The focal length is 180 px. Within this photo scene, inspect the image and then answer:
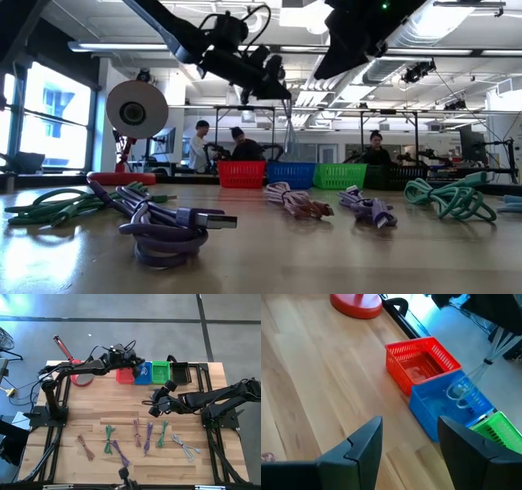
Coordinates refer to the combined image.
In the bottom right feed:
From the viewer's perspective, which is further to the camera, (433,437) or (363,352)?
(363,352)

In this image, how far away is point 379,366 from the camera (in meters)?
0.409

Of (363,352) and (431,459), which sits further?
(363,352)

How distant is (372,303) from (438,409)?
1.175 ft

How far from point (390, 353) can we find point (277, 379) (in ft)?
0.706

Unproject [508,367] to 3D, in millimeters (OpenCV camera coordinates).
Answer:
(1620, -337, 2384)

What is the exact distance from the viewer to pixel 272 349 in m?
0.349

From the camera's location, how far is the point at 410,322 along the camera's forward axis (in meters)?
0.547

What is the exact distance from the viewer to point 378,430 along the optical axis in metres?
0.086

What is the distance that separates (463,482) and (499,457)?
24 mm

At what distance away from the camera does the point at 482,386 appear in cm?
197.3

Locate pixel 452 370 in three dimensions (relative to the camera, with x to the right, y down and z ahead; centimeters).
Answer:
(13.4, -4.7, 38.1)

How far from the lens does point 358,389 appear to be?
1.166ft

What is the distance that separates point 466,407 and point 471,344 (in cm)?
236.1

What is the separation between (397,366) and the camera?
1.186 ft

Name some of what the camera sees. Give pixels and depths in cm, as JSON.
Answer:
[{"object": "blue basket", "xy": [450, 405], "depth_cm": 39.7}]

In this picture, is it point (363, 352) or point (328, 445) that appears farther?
point (363, 352)

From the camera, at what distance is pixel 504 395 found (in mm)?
2011
